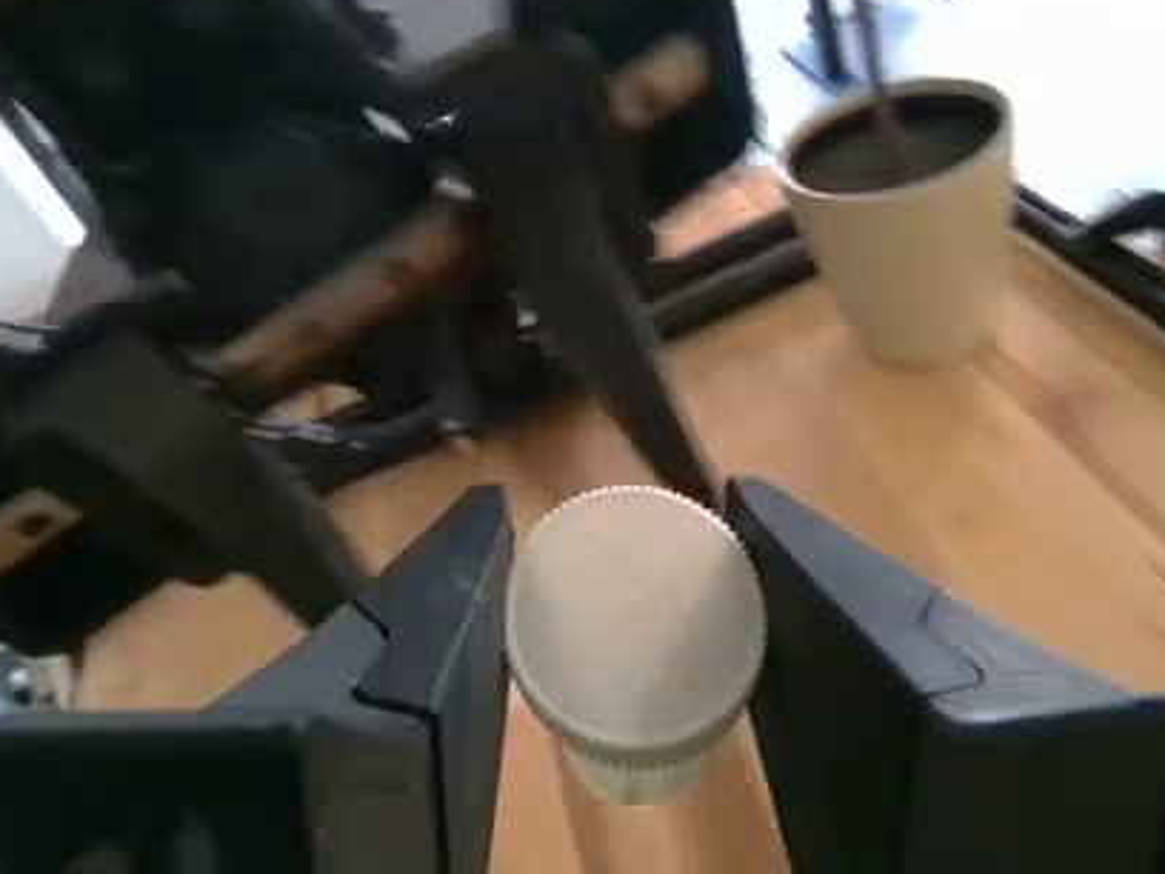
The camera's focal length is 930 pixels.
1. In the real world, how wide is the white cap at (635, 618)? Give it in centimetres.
I'd put it at 2.5 cm.
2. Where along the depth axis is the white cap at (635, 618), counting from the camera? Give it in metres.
Around 0.087 m.
